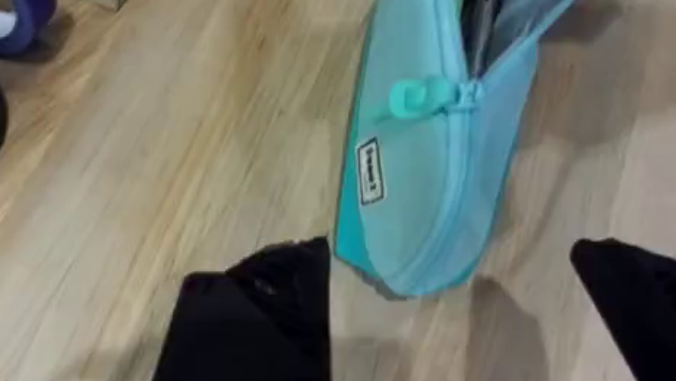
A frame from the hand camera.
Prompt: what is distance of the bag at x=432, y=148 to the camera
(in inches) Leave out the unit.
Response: 8.9

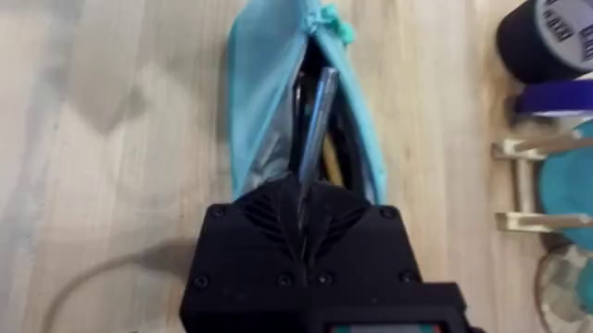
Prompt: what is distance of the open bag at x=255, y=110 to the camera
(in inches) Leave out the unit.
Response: 8.8

